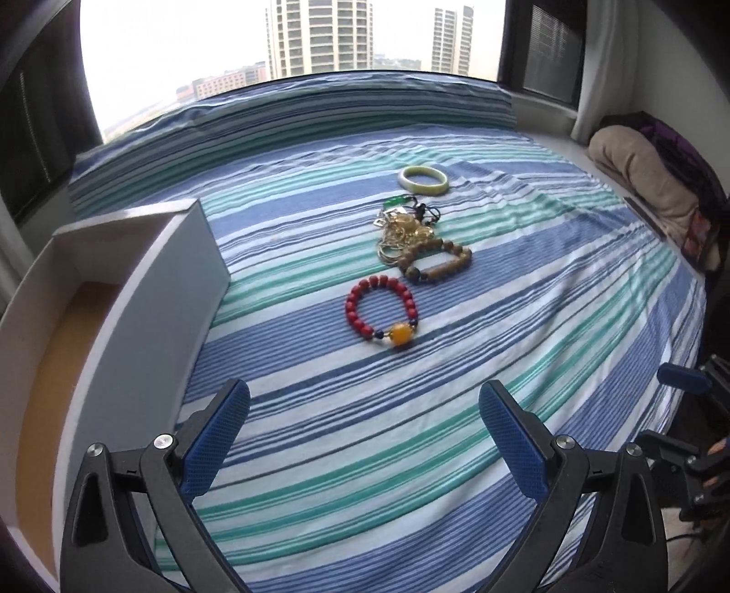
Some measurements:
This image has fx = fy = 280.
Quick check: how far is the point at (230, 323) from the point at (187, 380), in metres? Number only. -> 0.063
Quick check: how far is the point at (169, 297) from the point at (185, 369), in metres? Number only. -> 0.059
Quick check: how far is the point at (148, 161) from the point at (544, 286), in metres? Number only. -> 0.656
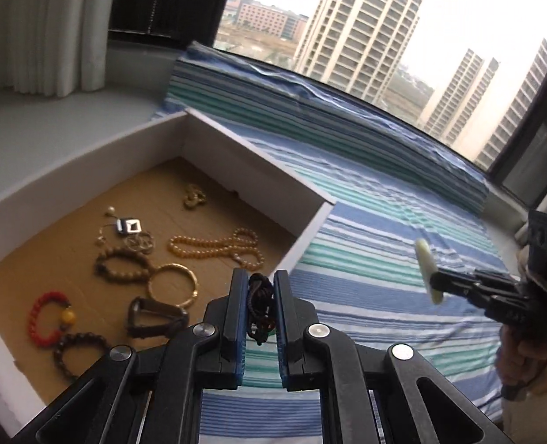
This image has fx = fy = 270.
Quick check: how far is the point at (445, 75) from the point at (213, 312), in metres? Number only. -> 0.974
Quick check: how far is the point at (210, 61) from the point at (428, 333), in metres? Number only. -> 0.767
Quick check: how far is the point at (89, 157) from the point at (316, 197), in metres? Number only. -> 0.319
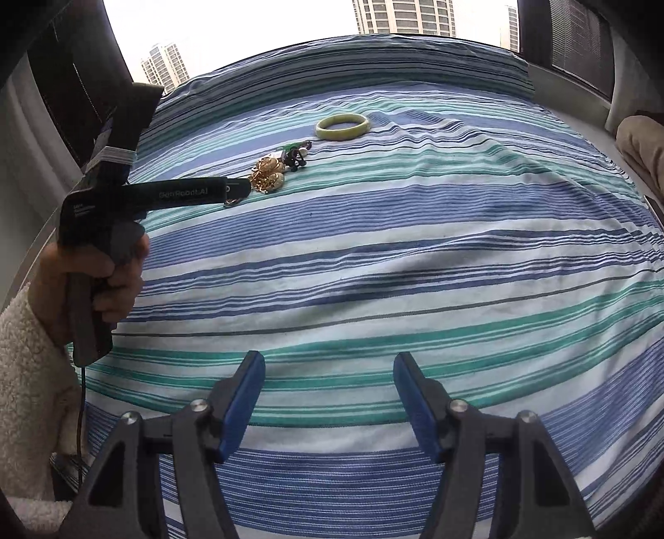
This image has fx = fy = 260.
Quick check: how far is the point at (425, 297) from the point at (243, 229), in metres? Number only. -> 0.156
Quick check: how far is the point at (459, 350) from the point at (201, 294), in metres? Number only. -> 0.178
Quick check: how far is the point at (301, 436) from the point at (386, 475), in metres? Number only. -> 0.047
